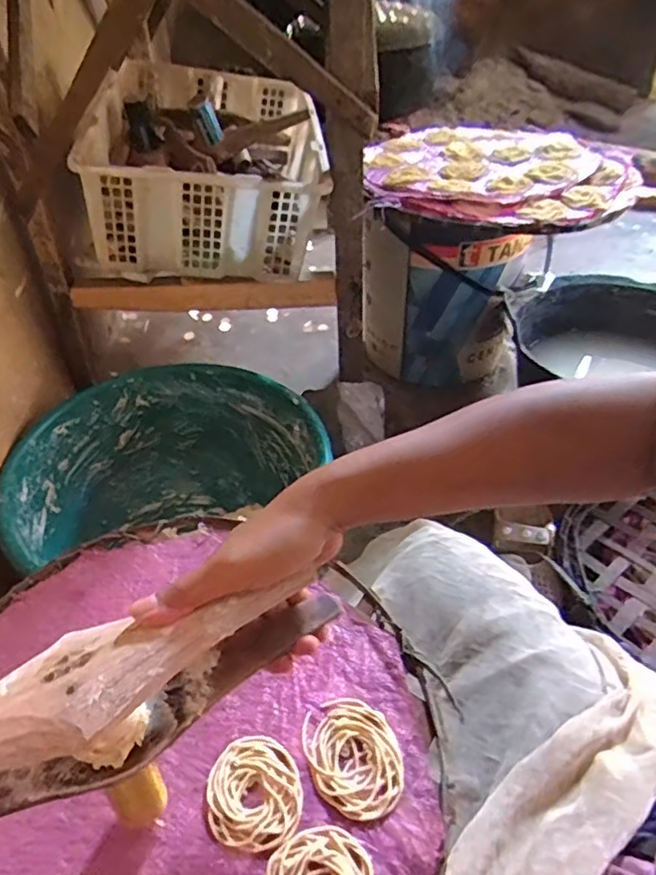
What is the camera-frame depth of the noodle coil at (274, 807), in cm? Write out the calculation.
Edge pixels: (254, 736), (254, 853)
Real size parallel to the image plane: about 8.2 cm
Size in the image = 853 - 736 = 117 px
Focal length: about 610 px
Depth = focal length * real size / size in the image = 610 * 8.2 / 117 = 42.8 cm
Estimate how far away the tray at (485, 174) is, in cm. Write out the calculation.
Edge pixels: (362, 169), (641, 185)
Real size parallel to the image plane: about 42.1 cm
Size in the image = sqrt((641 - 362)^2 + (185 - 169)^2) = 279 px
Depth = focal length * real size / size in the image = 610 * 42.1 / 279 = 92.0 cm
